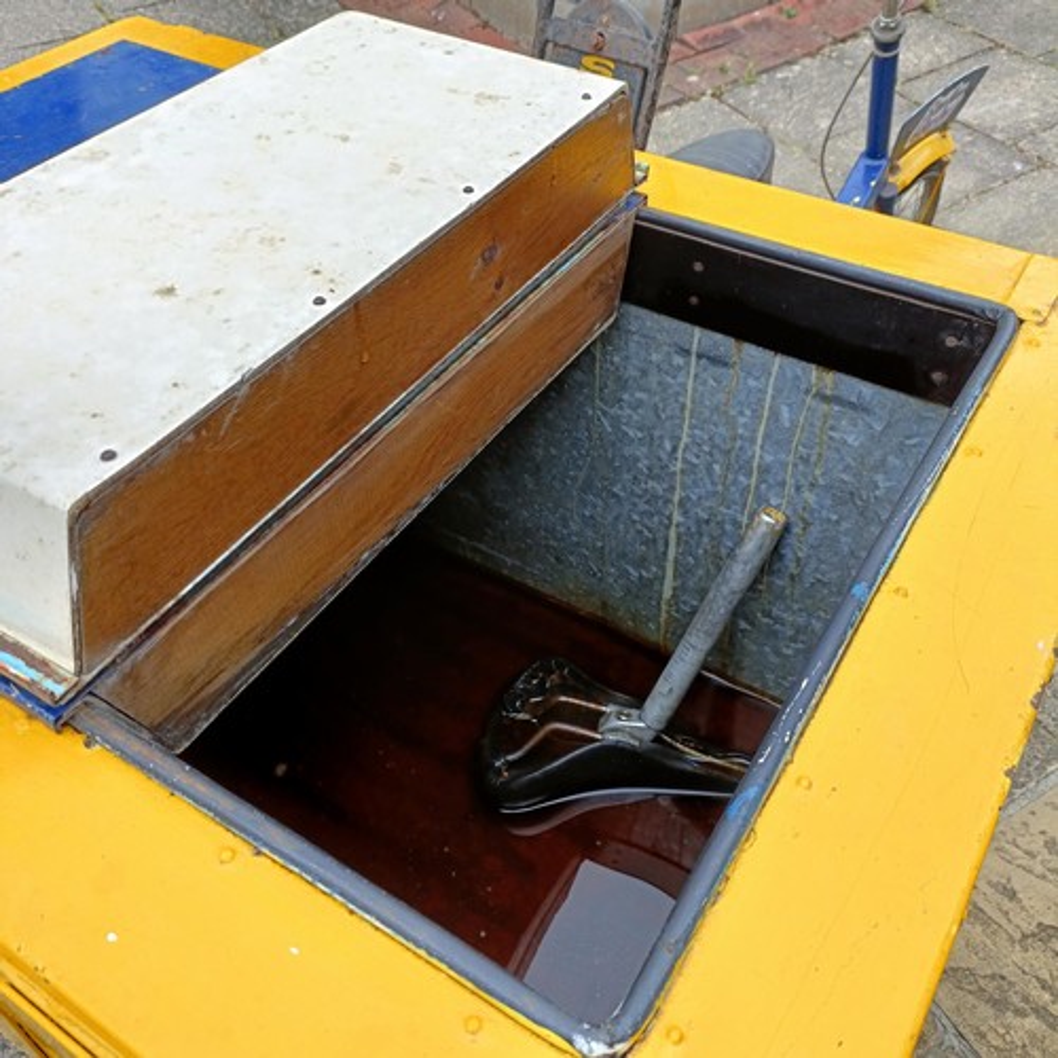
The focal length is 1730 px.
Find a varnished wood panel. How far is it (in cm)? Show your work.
Pixel: (329, 390)
Edges: (83, 602), (625, 136)
Size in the image = sqrt((625 - 83)**2 + (602 - 136)**2) = 715 px
Actual size ~ 44.8 cm
Distance = focal length * actual size / size in the image = 1730 * 44.8 / 715 = 108.4 cm
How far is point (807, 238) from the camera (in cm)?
129.7
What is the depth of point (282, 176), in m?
1.145
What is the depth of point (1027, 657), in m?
1.032
